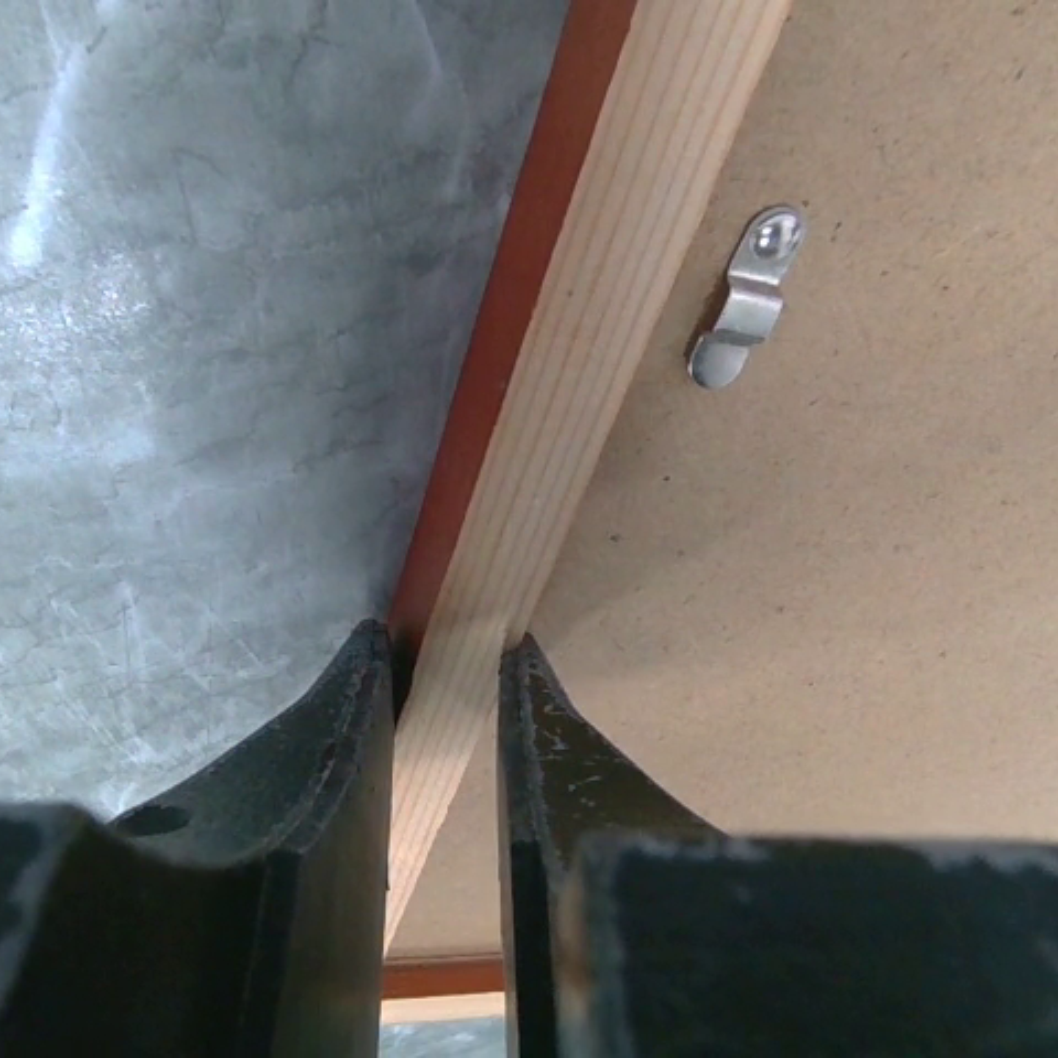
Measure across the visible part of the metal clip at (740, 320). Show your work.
Actual size ~ 2.3 cm
Endpoints: (710, 389), (790, 208)
Apparent size = sqrt((790 - 710)**2 + (389 - 208)**2) = 198 px
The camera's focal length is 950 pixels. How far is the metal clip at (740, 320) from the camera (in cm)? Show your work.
Depth = focal length * actual size / apparent size = 950 * 2.3 / 198 = 11.0 cm
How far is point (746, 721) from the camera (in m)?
0.18
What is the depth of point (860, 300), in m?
0.12
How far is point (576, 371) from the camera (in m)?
0.11
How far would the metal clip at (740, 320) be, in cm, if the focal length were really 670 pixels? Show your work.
Depth = focal length * actual size / apparent size = 670 * 2.3 / 198 = 7.8 cm
